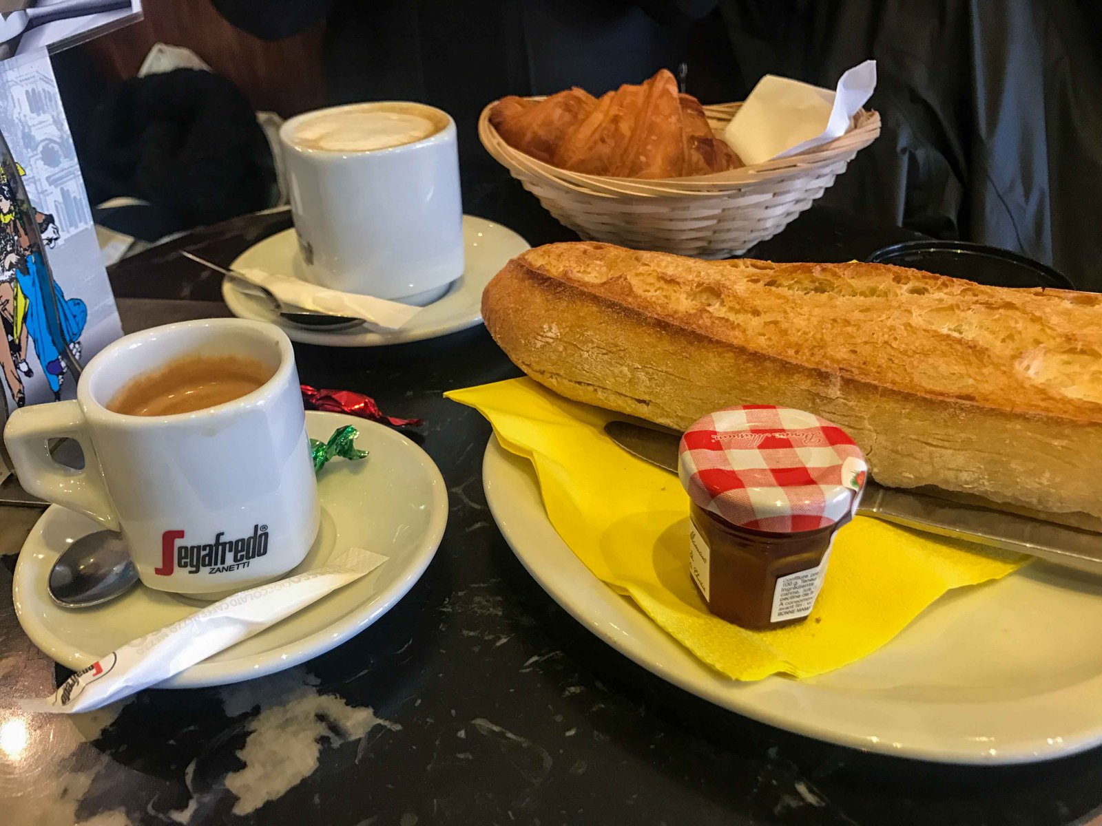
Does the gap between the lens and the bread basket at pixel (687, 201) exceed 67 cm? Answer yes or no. no
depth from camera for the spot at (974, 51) about 64.6 cm
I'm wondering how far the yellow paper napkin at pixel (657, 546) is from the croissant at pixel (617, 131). about 24.3 cm
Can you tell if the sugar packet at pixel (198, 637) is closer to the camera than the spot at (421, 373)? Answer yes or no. yes
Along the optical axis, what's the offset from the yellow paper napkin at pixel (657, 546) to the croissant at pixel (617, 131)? about 17.6 cm
